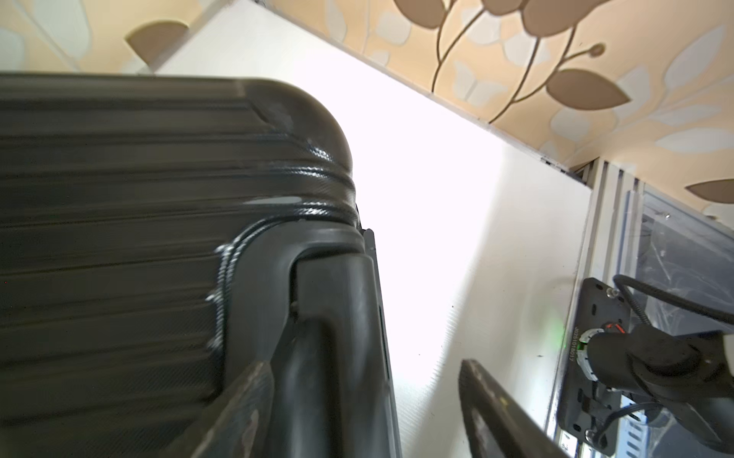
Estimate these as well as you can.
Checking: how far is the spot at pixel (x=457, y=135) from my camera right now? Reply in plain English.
Roughly 43.8 cm.
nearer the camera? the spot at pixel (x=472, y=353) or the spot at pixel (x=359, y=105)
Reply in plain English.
The spot at pixel (x=472, y=353).
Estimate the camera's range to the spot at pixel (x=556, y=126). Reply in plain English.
It's 45.9 cm away.
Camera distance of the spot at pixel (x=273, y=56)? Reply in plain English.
I'd estimate 44.0 cm.
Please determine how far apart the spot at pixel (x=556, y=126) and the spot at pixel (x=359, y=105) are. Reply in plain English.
Best guess: 35.5 cm.
